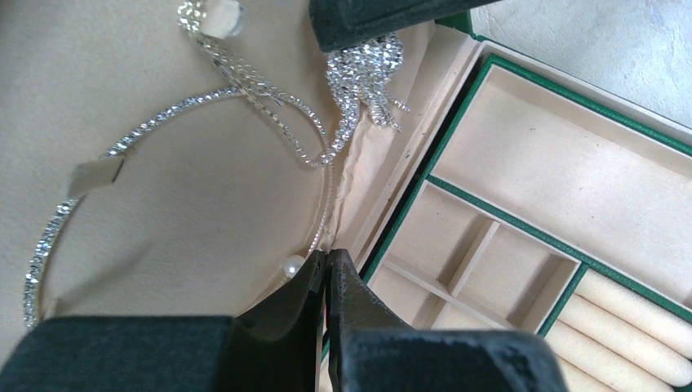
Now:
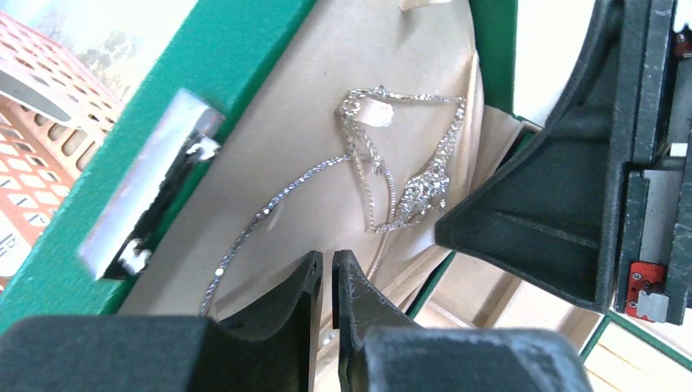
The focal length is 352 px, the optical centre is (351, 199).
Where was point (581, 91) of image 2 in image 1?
moved
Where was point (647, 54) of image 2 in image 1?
out of view
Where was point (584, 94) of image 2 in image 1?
moved
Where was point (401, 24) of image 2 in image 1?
out of view
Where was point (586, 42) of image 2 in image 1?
out of view
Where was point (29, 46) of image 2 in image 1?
out of view
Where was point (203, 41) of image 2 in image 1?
out of view
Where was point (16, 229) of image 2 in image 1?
out of view
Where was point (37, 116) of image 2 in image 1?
out of view
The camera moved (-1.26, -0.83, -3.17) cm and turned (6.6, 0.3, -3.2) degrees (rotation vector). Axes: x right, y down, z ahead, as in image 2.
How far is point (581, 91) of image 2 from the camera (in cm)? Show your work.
In image 1: it moved, so can't triangulate
Depth by eye ≈ 10.8 cm
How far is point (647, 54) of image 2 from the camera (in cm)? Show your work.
In image 1: out of view, so can't triangulate
Depth by eye ≈ 8.9 cm
